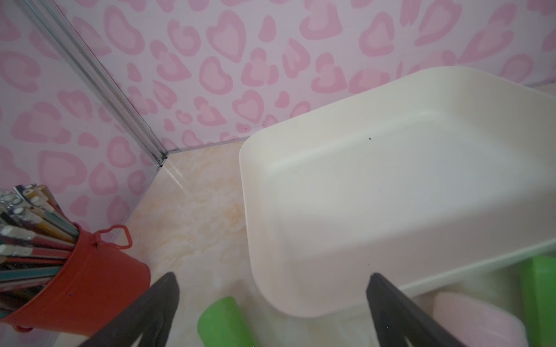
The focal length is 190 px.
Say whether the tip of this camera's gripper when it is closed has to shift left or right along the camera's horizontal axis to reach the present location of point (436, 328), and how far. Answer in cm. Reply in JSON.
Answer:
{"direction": "right", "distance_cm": 5.2}

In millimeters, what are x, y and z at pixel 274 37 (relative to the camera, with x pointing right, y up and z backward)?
(6, 228, -350)

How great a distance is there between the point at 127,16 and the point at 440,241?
575 millimetres

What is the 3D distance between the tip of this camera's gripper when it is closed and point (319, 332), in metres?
0.150

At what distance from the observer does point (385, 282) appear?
0.083 m

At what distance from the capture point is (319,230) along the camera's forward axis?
0.265 meters

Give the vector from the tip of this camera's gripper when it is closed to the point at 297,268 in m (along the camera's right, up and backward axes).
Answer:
(0.031, -0.061, -0.146)

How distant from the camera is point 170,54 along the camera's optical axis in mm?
386

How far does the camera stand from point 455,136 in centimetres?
30.6

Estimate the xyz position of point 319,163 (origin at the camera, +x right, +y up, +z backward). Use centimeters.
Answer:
(8.3, 1.6, -34.3)

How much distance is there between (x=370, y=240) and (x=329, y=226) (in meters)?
0.051

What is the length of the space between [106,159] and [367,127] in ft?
1.841

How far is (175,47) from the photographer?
0.376m

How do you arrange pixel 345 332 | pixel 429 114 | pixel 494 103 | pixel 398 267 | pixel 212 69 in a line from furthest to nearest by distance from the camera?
pixel 212 69, pixel 429 114, pixel 494 103, pixel 398 267, pixel 345 332

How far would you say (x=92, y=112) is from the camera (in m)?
0.424

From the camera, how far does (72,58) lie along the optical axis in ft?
1.238

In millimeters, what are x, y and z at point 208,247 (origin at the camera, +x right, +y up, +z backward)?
(-95, -106, -295)

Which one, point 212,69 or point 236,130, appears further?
point 236,130

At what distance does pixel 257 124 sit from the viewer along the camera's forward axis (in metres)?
0.472

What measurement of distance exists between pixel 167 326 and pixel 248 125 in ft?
1.401

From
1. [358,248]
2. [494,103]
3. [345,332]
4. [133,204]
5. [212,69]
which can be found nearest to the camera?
[345,332]

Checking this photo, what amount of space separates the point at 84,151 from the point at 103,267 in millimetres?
299

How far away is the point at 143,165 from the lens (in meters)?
0.516

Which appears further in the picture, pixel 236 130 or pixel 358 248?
pixel 236 130

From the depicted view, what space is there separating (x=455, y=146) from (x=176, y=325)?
45.1cm

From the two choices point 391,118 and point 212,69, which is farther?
point 212,69

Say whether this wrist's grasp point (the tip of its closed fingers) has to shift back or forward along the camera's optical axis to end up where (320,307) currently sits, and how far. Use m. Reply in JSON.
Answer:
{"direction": "forward", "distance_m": 0.114}
